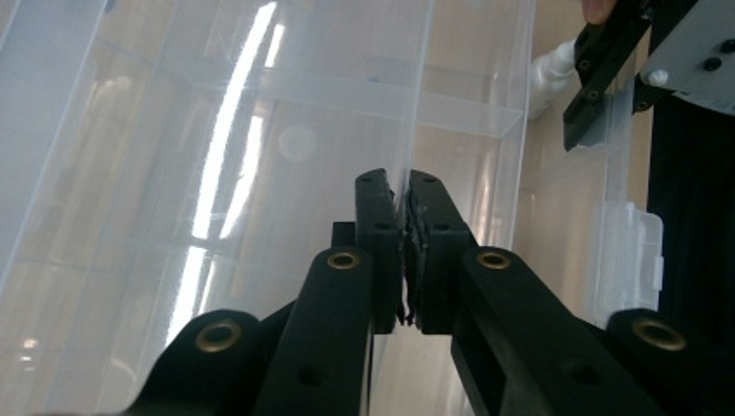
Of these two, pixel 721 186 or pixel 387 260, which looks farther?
pixel 721 186

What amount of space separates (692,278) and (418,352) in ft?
0.74

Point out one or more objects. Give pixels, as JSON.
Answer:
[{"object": "box", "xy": [260, 174]}]

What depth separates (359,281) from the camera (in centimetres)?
7.2

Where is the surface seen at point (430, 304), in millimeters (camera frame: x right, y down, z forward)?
(15, 23, 89)

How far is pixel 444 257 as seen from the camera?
8.6 cm

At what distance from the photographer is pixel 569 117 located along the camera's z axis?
0.785ft

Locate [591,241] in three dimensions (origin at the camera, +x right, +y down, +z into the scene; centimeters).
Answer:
(12.7, 1.9, 21.2)

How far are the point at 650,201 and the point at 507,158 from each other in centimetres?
15.1

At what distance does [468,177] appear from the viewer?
30.6 centimetres

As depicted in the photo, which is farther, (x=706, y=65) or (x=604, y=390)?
(x=706, y=65)

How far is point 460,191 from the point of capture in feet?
1.00

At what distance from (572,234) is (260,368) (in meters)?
0.30

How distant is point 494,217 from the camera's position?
0.30m

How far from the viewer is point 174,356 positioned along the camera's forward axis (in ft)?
0.18

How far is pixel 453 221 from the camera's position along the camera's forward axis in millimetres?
89

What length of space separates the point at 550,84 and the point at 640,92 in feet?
0.20

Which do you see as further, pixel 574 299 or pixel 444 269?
pixel 574 299
